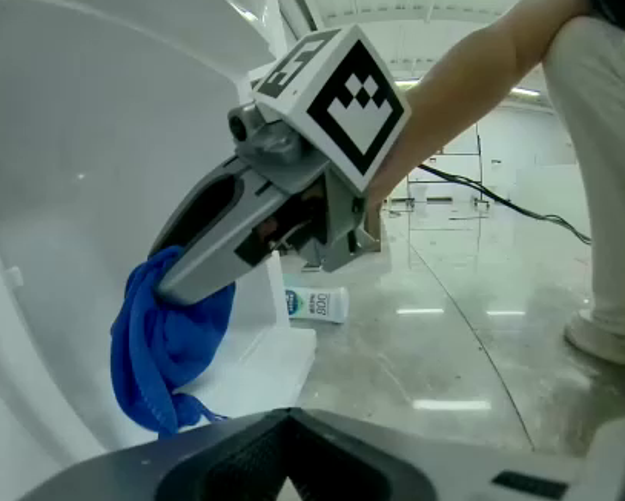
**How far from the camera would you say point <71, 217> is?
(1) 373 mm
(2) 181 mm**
2

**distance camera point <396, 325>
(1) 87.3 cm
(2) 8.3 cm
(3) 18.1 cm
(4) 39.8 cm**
4

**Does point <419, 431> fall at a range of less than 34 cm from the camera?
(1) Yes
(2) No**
1

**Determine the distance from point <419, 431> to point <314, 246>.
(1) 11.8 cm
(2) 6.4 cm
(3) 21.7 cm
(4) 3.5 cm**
3

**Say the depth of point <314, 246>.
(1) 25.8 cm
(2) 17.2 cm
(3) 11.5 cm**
2

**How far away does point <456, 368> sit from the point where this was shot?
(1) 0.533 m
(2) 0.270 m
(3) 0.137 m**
2

